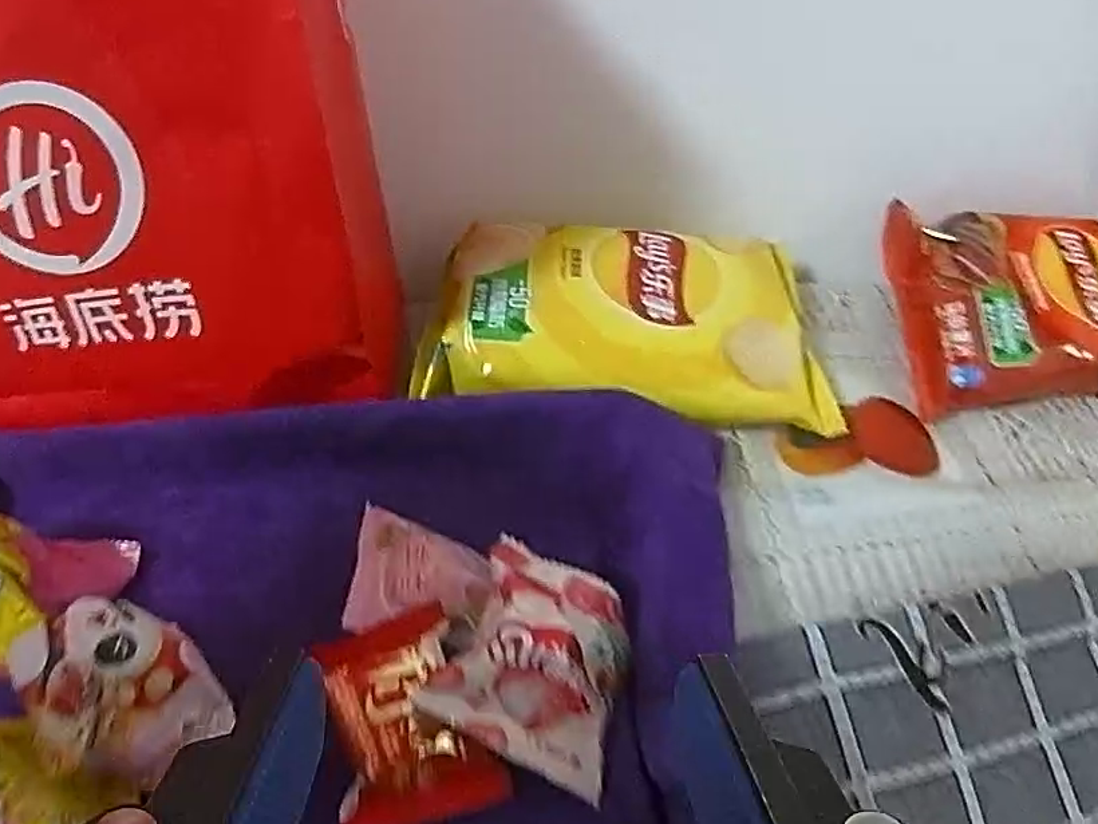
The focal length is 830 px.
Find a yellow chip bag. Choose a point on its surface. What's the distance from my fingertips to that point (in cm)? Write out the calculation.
Where the fingertips would meet: pixel (506, 688), depth ~ 12.9 cm
Yellow chip bag: pixel (695, 326), depth ~ 35.6 cm
Forward = object depth - fingertip depth = 35.6 - 12.9 = 22.7 cm
Right of the fingertips ~ 8.6 cm
Down from the fingertips ~ -9.6 cm
Total distance = sqrt(forward**2 + right**2 + down**2) = sqrt(22.7**2 + 8.6**2 + (-9.6)**2) = 26.1 cm
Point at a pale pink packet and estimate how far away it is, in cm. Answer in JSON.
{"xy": [538, 675], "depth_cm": 25.4}
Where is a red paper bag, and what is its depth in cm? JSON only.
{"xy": [70, 102], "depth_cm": 23.4}
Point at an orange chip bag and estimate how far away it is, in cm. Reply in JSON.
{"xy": [1015, 307], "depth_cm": 35.7}
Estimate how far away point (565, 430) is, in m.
0.331
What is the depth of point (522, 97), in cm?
37.5
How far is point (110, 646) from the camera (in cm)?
22.5
